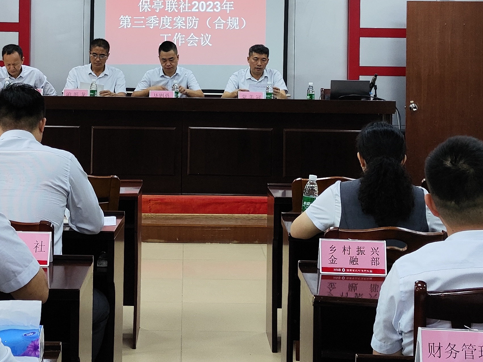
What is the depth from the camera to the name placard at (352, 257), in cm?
284.7
